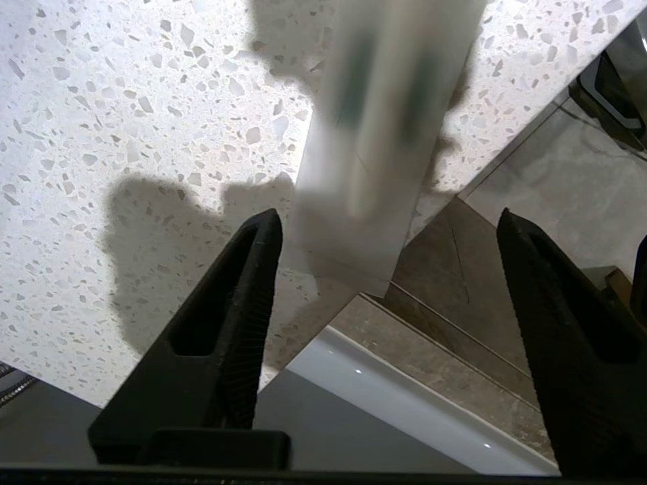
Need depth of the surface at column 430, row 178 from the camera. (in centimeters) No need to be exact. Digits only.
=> 14
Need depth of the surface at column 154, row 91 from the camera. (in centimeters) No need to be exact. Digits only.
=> 14
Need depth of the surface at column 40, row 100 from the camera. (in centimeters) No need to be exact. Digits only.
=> 15
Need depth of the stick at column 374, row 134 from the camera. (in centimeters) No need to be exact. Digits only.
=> 14
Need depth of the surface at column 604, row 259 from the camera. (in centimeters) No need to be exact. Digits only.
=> 100
